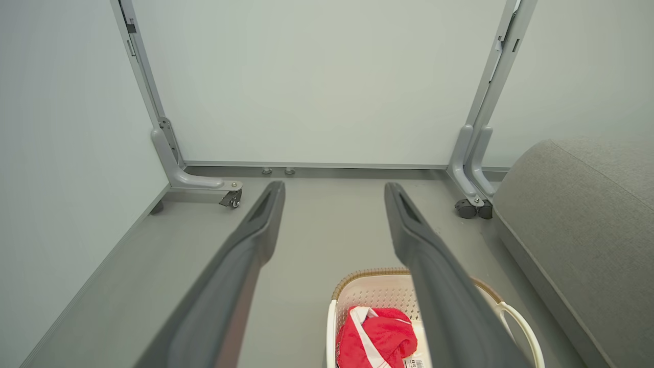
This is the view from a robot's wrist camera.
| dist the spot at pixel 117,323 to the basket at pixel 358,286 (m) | 0.517 |
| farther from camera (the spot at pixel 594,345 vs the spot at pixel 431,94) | spot at pixel 431,94 |
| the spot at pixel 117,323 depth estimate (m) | 0.504 |
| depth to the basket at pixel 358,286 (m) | 0.459 |
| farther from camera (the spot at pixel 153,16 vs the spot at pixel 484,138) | spot at pixel 484,138 |
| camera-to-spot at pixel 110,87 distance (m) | 0.509 |
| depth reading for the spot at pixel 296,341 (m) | 0.495 |
